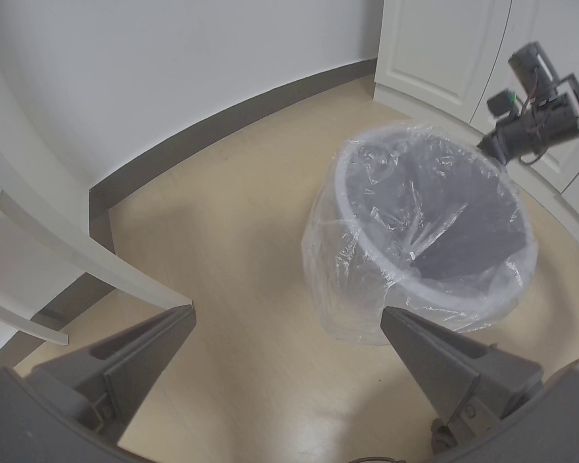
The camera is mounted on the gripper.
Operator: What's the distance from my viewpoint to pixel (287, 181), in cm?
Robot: That's 51.8cm.
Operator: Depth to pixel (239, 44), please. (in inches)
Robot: Maybe 17.5in.
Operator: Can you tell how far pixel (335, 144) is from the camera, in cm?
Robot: About 58.7cm from the camera.
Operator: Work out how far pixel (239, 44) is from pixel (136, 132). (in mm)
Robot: It's about 397mm.
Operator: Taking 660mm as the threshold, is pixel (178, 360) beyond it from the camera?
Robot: no
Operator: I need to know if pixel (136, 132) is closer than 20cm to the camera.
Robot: no
